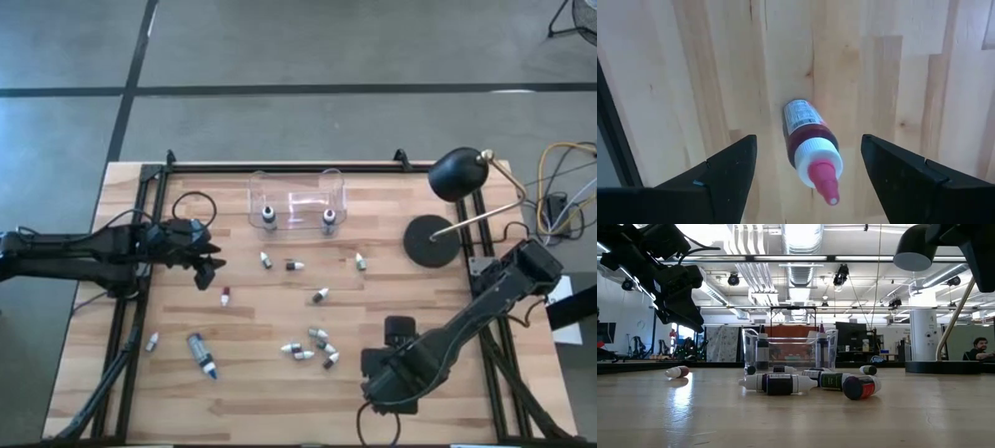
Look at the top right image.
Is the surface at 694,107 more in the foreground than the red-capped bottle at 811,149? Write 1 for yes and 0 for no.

0

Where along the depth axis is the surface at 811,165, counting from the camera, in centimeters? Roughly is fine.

Approximately 11 cm.

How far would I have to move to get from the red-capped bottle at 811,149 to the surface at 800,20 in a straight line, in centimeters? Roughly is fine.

Approximately 12 cm.

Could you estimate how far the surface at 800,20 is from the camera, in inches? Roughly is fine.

Approximately 7 in.

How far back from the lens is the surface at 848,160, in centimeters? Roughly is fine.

Approximately 23 cm.

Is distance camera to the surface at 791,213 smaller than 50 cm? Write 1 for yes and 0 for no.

1

